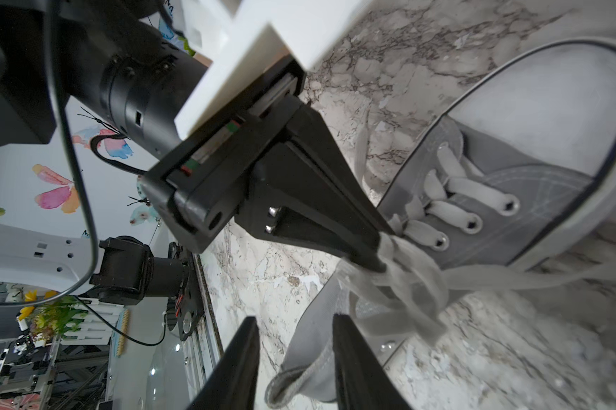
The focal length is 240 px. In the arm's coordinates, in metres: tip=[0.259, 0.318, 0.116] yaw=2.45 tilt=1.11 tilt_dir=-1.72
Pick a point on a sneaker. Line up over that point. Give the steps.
Sneaker: at (522, 176)
Spot straight below the gripper: (406, 322)
Gap right in the picture ≈ 0.081 m
Gap up in the picture ≈ 0.059 m
Picture right, in the arm's axes = (cos(yaw), sin(yaw)) = (cos(2.45), sin(2.45)) = (-0.770, 0.638)
Picture up, in the arm's axes = (-sin(yaw), cos(yaw)) = (-0.638, -0.770)
Move = gap right × picture right + gap up × picture up = 0.081 × (-0.770, 0.638) + 0.059 × (-0.638, -0.770) = (-0.100, 0.006) m
New position = tip + move = (0.259, 0.318) + (-0.100, 0.006) = (0.159, 0.324) m
Length of the move = √((-0.100)² + 0.006²) = 0.100 m
Lined up to begin with (within 0.02 m)? 0.100 ≥ 0.02, so no
